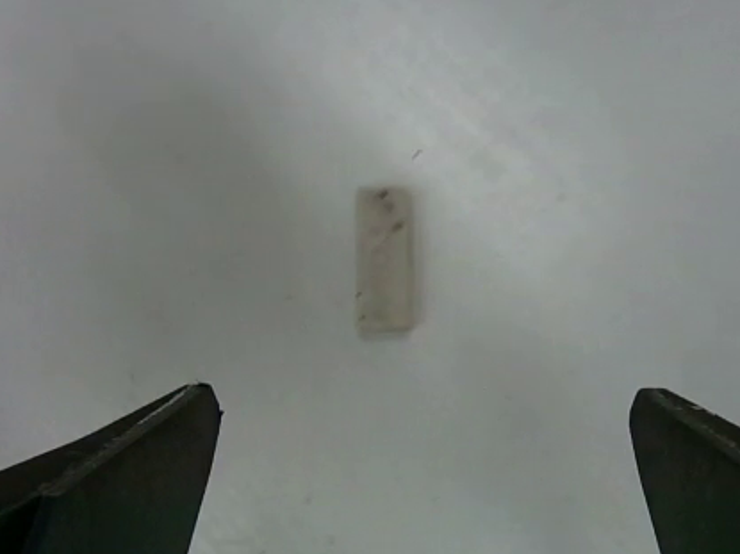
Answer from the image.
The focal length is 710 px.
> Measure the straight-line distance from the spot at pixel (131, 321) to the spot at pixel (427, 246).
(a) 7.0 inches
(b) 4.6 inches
(b) 4.6 inches
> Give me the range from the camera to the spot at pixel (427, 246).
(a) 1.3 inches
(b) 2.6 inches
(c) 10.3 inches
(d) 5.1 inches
(c) 10.3 inches
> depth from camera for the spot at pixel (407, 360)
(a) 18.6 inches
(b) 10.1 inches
(b) 10.1 inches
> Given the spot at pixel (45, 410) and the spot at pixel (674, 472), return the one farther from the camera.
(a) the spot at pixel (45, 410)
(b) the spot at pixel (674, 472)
(a) the spot at pixel (45, 410)
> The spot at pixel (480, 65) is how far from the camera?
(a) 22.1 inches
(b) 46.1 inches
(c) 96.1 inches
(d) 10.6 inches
(d) 10.6 inches
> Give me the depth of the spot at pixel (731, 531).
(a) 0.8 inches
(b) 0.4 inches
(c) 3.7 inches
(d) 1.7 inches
(c) 3.7 inches
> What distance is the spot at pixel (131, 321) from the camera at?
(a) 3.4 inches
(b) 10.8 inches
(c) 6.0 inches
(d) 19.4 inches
(b) 10.8 inches
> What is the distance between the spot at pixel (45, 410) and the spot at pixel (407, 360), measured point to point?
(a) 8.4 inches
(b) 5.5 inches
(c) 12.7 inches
(b) 5.5 inches
